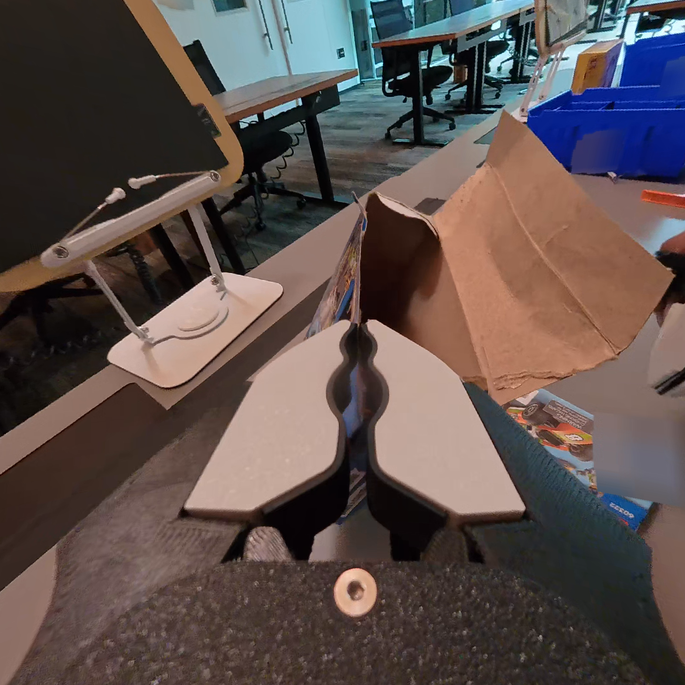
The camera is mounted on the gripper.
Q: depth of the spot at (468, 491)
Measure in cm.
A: 6.5 cm
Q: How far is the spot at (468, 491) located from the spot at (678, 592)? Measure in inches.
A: 10.5 in
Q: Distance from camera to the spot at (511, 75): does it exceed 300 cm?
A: yep
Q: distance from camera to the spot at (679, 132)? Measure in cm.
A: 54.1 cm
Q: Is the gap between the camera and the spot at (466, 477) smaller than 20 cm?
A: yep
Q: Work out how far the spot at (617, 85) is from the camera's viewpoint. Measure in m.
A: 1.082 m
